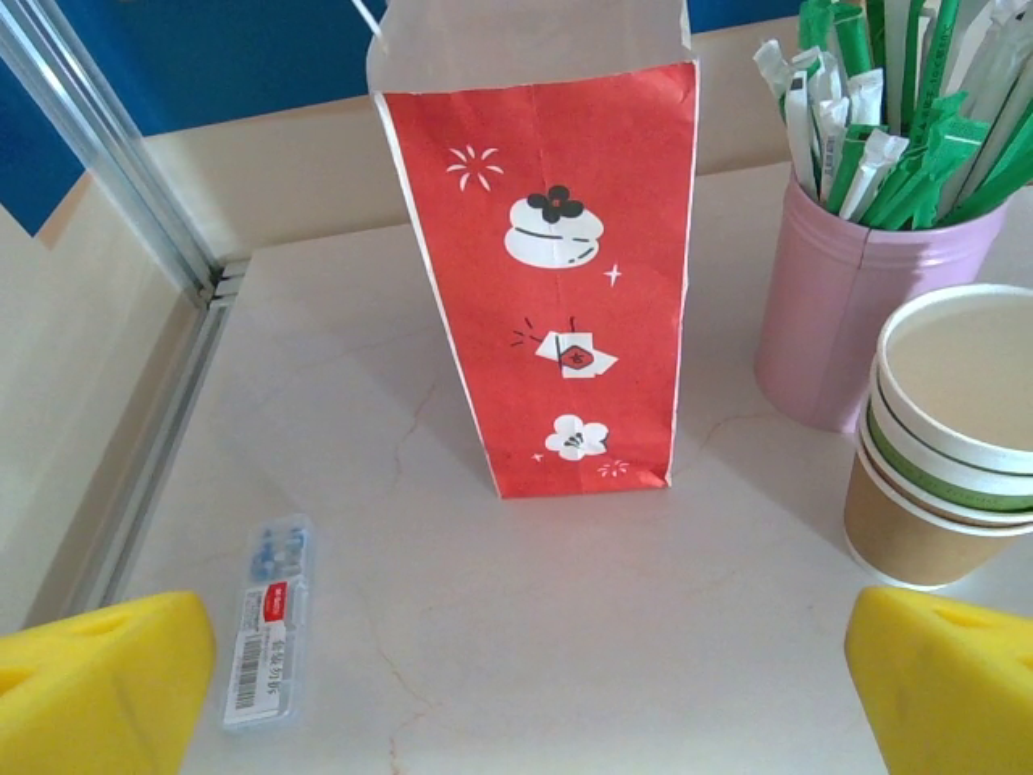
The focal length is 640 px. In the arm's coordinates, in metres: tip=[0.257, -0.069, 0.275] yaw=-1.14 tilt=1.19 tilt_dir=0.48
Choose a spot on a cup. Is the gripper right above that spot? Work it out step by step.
Cup: at (841, 278)
Where the gripper would land: below the image
Offset right in the image ≈ 0.148 m
Offset up in the image ≈ 0.221 m
Image right, in the arm's axes = (cos(yaw), sin(yaw)) = (cos(-1.14), sin(-1.14)) = (0.418, -0.909)
Image up, in the arm's axes = (-sin(yaw), cos(yaw)) = (0.909, 0.418)
Move = offset right * image right + offset up * image up = 0.148 * (0.418, -0.909) + 0.221 * (0.909, 0.418) = (0.263, -0.042) m
Goal = tip + move = (0.257, -0.069) + (0.263, -0.042) = (0.520, -0.111) m
Distance to move = sqrt(0.263^2 + (-0.042)^2) = 0.266 m
Lined up (within 0.02 m)? 0.266 >= 0.02, so no
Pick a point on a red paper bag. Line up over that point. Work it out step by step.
Red paper bag: at (539, 120)
Where the gripper would land: below the image
Offset right in the image ≈ 0.006 m
Offset up in the image ≈ 0.179 m
Image right, in the arm's axes = (cos(yaw), sin(yaw)) = (cos(-1.14), sin(-1.14)) = (0.418, -0.909)
Image up, in the arm's axes = (-sin(yaw), cos(yaw)) = (0.909, 0.418)
Move = offset right * image right + offset up * image up = 0.006 * (0.418, -0.909) + 0.179 * (0.909, 0.418) = (0.165, 0.069) m
Goal = tip + move = (0.257, -0.069) + (0.165, 0.069) = (0.422, 0.000) m
Distance to move = sqrt(0.165^2 + 0.069^2) = 0.179 m
Lined up before the move (within 0.02 m)? 0.179 >= 0.02, so no
